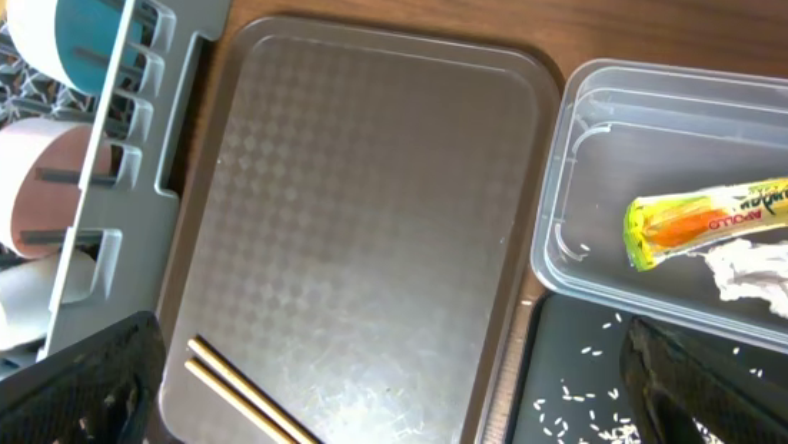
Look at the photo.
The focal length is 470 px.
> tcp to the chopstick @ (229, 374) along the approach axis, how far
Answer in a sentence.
For the fingertips to be even with the chopstick @ (229, 374), the arm must advance 230 millimetres.
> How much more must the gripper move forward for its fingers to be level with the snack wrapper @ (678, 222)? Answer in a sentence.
Along the tool axis, the snack wrapper @ (678, 222) sits beyond the tool tip by 197 millimetres.
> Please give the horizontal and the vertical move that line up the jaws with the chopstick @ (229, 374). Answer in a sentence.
Depth aside, aligning with the chopstick @ (229, 374) needs a move of 141 millimetres to the left and 252 millimetres down.
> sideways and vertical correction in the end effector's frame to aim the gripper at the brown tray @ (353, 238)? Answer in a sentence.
To center the brown tray @ (353, 238) on the tool axis, the gripper moves 29 millimetres to the left and 134 millimetres down.
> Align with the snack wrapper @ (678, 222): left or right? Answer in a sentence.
Compared with the jaws, the snack wrapper @ (678, 222) is off to the right.
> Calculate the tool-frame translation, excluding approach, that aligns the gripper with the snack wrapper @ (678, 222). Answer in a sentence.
The sideways and vertical offset from the gripper's axis to the snack wrapper @ (678, 222) is 192 millimetres to the right and 79 millimetres down.
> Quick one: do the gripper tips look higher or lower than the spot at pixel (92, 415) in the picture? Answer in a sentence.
In the picture, the gripper tips appear higher than the spot at pixel (92, 415).
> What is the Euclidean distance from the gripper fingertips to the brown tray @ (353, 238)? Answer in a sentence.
From the end effector fingertips to the brown tray @ (353, 238) it is 300 millimetres.
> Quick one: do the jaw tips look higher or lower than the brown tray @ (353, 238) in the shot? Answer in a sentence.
The jaw tips are lower in the shot.
